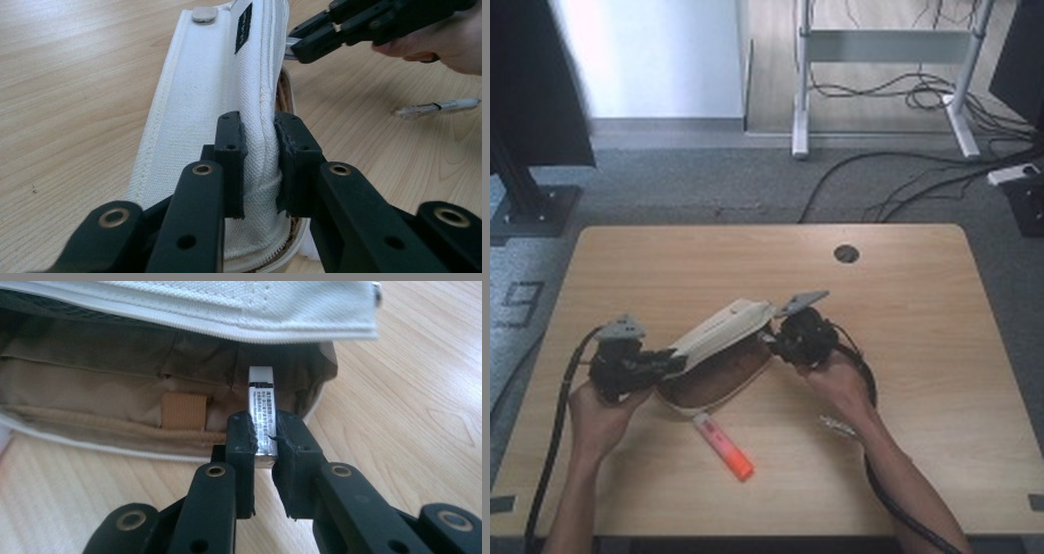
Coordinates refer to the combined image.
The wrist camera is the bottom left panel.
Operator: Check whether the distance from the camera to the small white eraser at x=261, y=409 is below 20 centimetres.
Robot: yes
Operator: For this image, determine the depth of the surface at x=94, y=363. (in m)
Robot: 0.159 metres
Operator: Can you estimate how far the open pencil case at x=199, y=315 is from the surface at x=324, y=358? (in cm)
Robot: 7.8 centimetres
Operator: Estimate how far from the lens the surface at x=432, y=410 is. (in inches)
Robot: 6.0 inches
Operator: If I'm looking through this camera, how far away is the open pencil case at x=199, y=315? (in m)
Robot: 0.088 metres
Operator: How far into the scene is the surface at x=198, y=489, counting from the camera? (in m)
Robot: 0.062 metres
